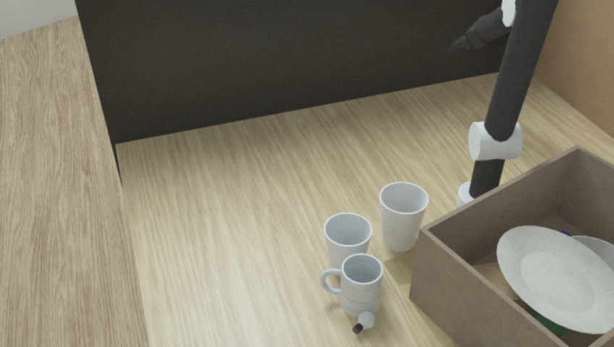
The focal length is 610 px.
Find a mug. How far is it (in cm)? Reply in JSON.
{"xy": [354, 291], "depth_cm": 101.0}
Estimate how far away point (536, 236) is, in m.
1.07
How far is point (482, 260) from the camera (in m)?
1.15
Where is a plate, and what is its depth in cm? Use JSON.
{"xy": [559, 277], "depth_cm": 101.7}
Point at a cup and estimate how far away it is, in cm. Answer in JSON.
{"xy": [346, 234], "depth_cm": 114.4}
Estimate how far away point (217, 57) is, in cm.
139.9
